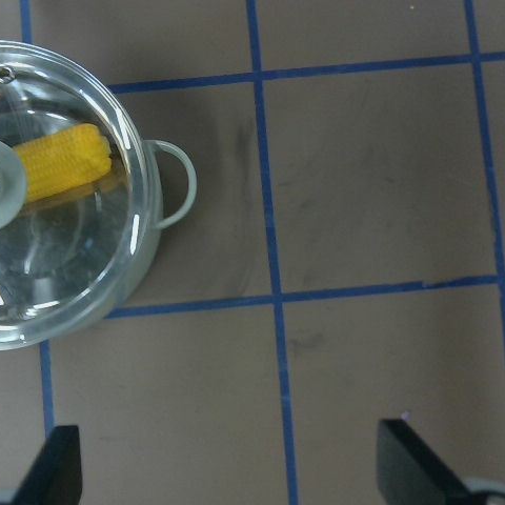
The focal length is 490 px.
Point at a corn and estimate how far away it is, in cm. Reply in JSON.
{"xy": [71, 158], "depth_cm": 41.2}
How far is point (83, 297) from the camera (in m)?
0.374
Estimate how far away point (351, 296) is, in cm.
50.2
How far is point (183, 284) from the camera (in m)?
0.501
